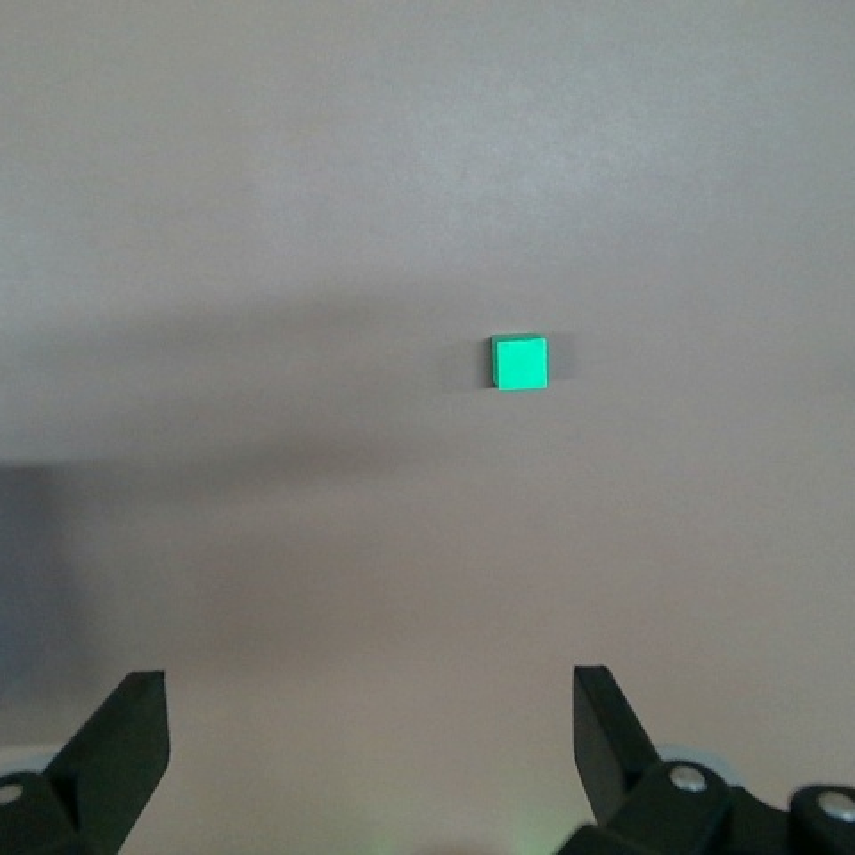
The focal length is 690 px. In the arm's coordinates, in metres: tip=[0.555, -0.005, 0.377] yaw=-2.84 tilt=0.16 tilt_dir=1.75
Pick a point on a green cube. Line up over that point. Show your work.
Green cube: pixel (517, 355)
Spot straight below the gripper: (407, 375)
Offset right in the image ≈ 0.079 m
Offset up in the image ≈ 0.019 m
Image right, in the arm's axes = (cos(yaw), sin(yaw)) = (cos(-2.84), sin(-2.84)) = (-0.955, -0.297)
Image up, in the arm's axes = (-sin(yaw), cos(yaw)) = (0.297, -0.955)
Move = offset right × image right + offset up × image up = 0.079 × (-0.955, -0.297) + 0.019 × (0.297, -0.955) = (-0.070, -0.042) m
Goal = tip + move = (0.555, -0.005) + (-0.070, -0.042) = (0.485, -0.047) m
Length of the move = √((-0.070)² + (-0.042)²) = 0.082 m
Lined up before the move (within 0.02 m)? 0.082 ≥ 0.02, so no
